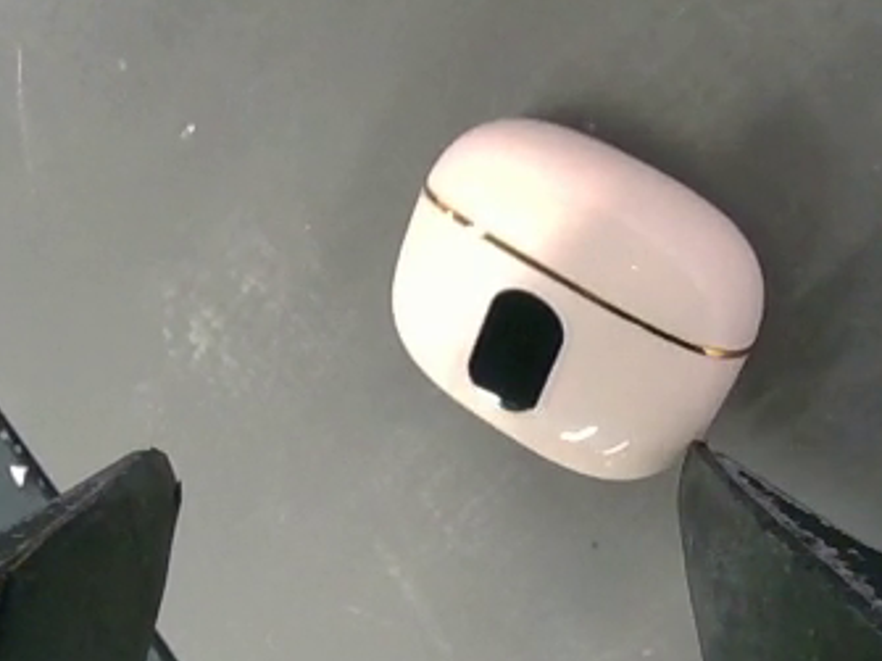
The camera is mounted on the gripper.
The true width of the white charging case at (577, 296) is 51 mm.
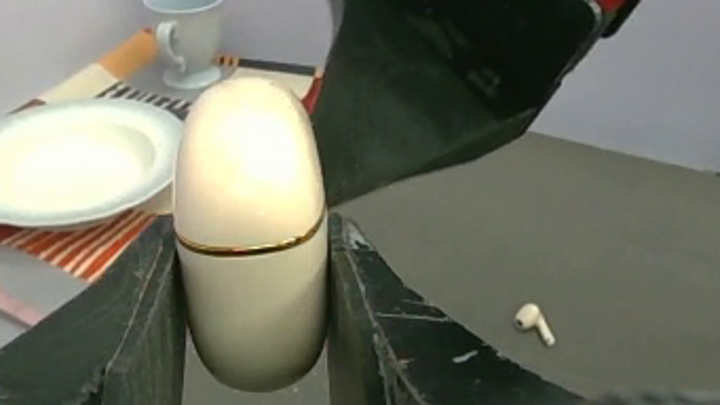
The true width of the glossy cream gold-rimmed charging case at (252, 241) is 21 mm.
